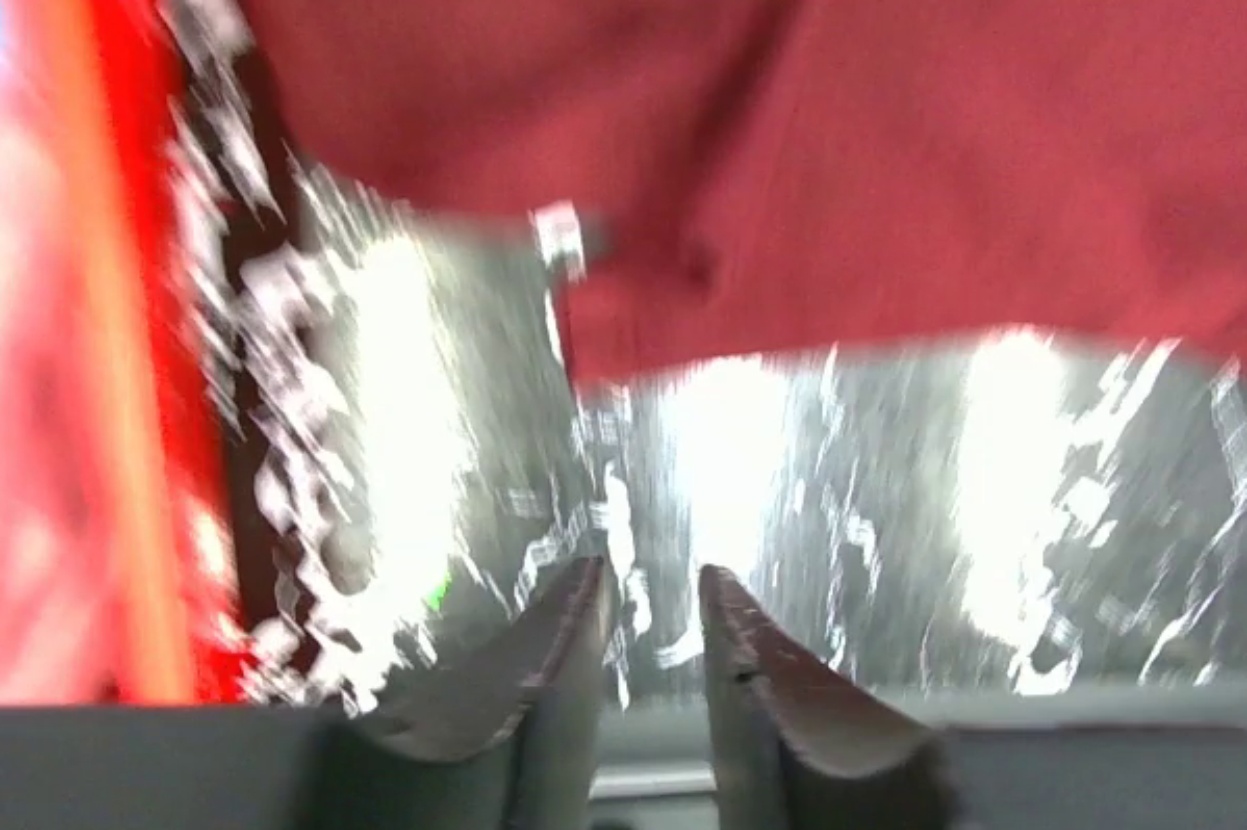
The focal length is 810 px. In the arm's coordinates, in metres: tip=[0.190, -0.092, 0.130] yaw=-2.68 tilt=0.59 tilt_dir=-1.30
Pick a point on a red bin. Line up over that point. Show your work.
Red bin: pixel (121, 385)
Where the gripper would land: (609, 429)
Offset right in the image ≈ -0.112 m
Offset up in the image ≈ 0.029 m
Image right, in the arm's axes = (cos(yaw), sin(yaw)) = (cos(-2.68), sin(-2.68)) = (-0.895, -0.445)
Image up, in the arm's axes = (-sin(yaw), cos(yaw)) = (0.445, -0.895)
Move = offset right × image right + offset up × image up = -0.112 × (-0.895, -0.445) + 0.029 × (0.445, -0.895) = (0.113, 0.024) m
Goal = tip + move = (0.190, -0.092) + (0.113, 0.024) = (0.303, -0.068) m
Length of the move = √(0.113² + 0.024²) = 0.116 m
Lined up to begin with (within 0.02 m)? 0.116 ≥ 0.02, so no
